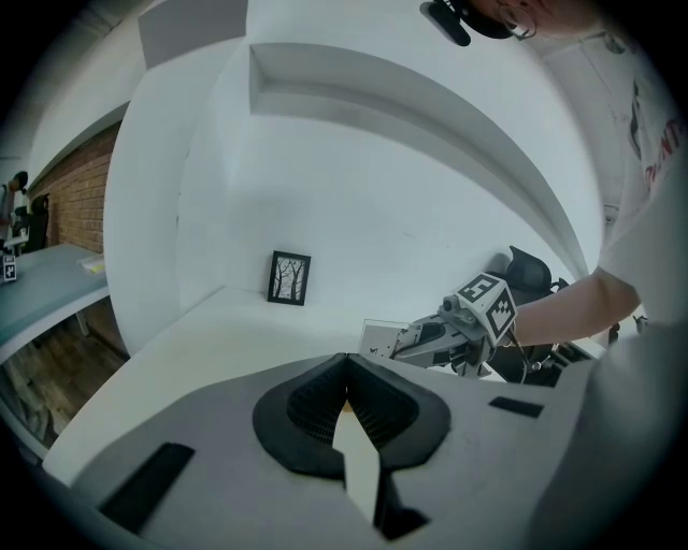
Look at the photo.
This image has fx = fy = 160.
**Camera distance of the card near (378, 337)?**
20.3 centimeters.

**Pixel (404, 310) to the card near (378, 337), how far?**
41.7 centimeters.

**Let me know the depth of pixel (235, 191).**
40.1 centimeters.

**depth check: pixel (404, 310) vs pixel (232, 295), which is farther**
Pixel (404, 310).

